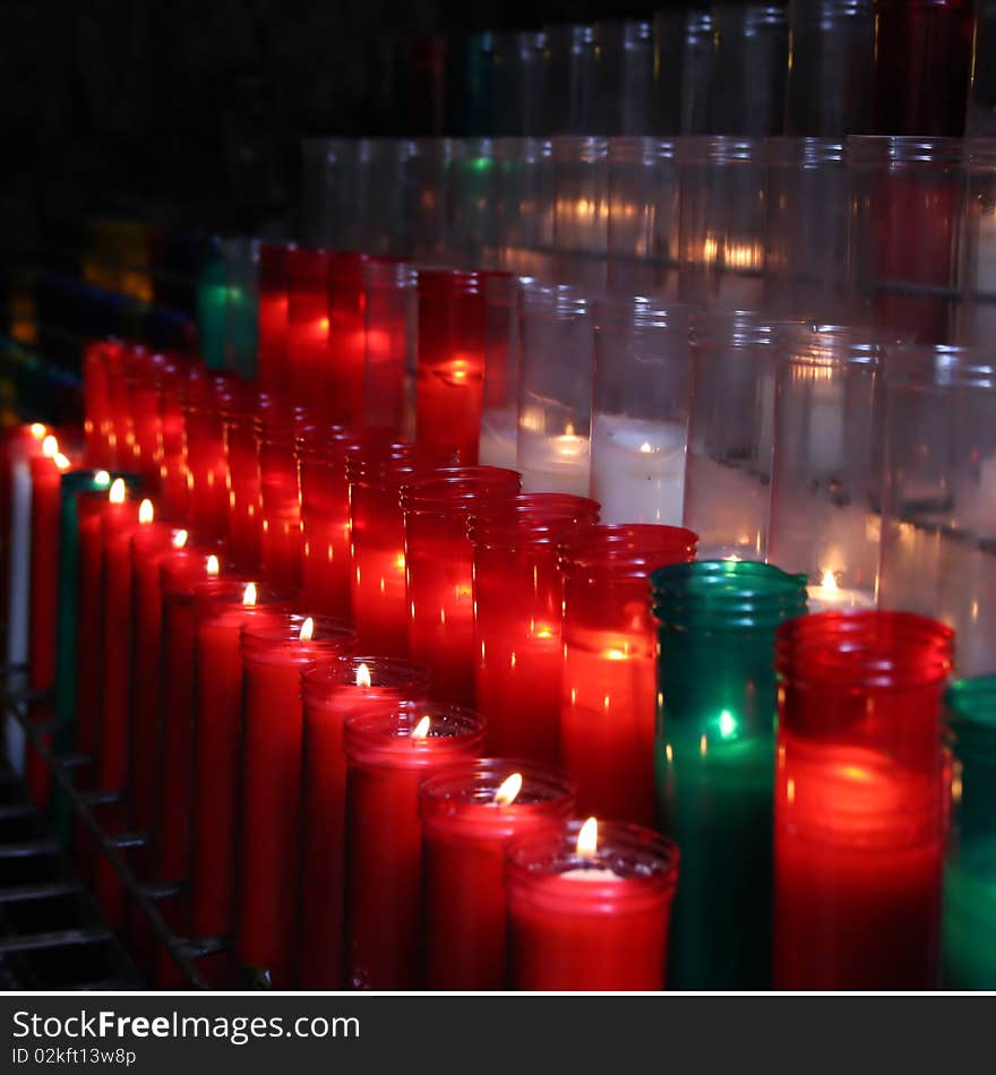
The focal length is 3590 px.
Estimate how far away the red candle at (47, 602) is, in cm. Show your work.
Endpoints: (52, 455), (45, 806)
Real span ~ 21.8 cm
Apparent span = sqrt((52 - 45)**2 + (806 - 455)**2) = 351 px
Distance from the camera = focal length * real span / apparent span = 3590 * 21.8 / 351 = 223.0 cm
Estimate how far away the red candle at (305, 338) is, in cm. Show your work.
Endpoints: (310, 249), (308, 407)
Real span ~ 9.5 cm
Apparent span = sqrt((310 - 308)**2 + (407 - 249)**2) = 158 px
Distance from the camera = focal length * real span / apparent span = 3590 * 9.5 / 158 = 215.9 cm
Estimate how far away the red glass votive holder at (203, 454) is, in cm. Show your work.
Endpoints: (202, 367), (209, 540)
Real span ~ 9.9 cm
Apparent span = sqrt((209 - 202)**2 + (540 - 367)**2) = 173 px
Distance from the camera = focal length * real span / apparent span = 3590 * 9.9 / 173 = 205.4 cm
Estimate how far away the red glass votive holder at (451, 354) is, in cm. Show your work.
Endpoints: (464, 271), (462, 462)
Real span ~ 10.1 cm
Apparent span = sqrt((464 - 462)**2 + (462 - 271)**2) = 191 px
Distance from the camera = focal length * real span / apparent span = 3590 * 10.1 / 191 = 189.8 cm
